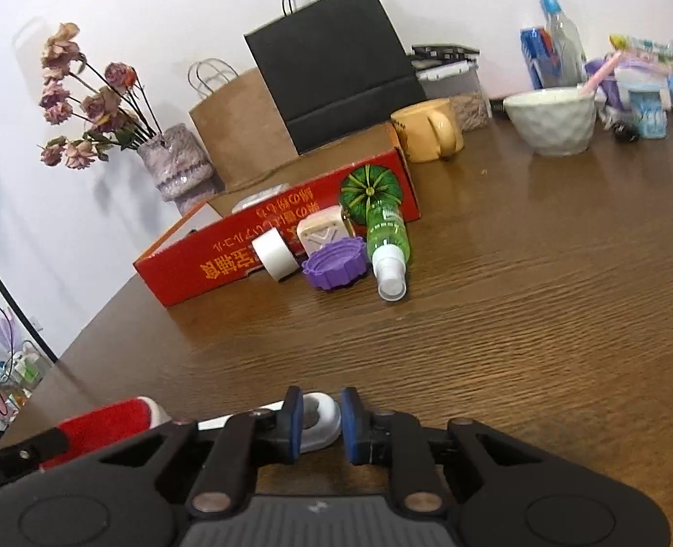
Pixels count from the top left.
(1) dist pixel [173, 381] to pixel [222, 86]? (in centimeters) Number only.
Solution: 62.7
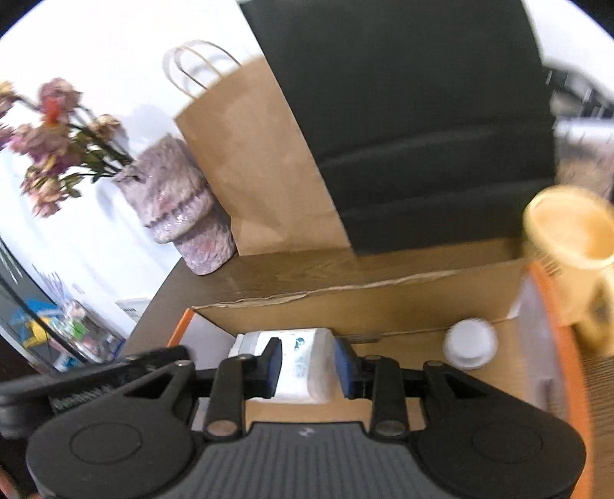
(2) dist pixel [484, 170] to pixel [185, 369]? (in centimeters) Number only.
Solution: 28.2
